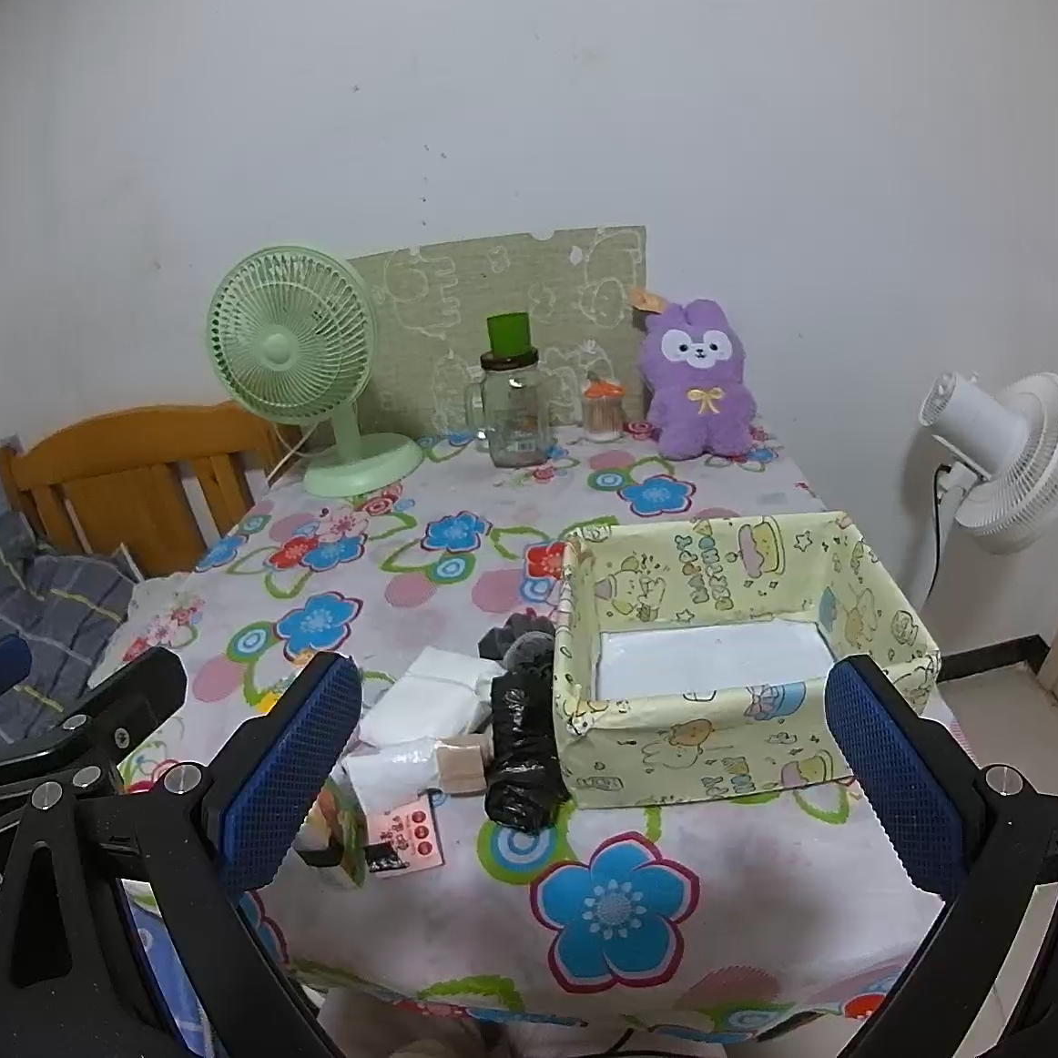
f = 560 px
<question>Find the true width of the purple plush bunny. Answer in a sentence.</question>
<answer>In reality, the purple plush bunny is 0.12 meters wide.</answer>
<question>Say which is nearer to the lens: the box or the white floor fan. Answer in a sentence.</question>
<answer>Of the box and the white floor fan, the shallower in depth is the box.</answer>
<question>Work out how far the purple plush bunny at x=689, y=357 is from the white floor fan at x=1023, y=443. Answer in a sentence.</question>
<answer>The straight-line distance between the purple plush bunny at x=689, y=357 and the white floor fan at x=1023, y=443 is 0.50 meters.</answer>
